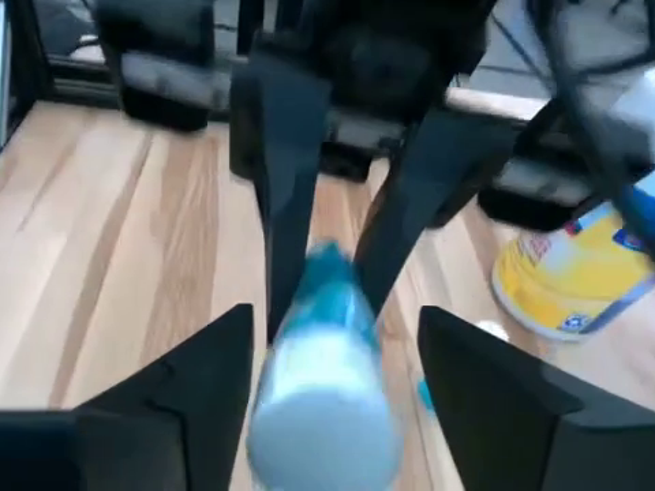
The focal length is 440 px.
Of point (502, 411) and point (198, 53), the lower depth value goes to point (502, 411).
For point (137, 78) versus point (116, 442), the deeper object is point (137, 78).
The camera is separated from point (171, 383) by 6.6 centimetres.
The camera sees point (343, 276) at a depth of 11.2 centimetres.
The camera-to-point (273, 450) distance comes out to 6.5 centimetres.
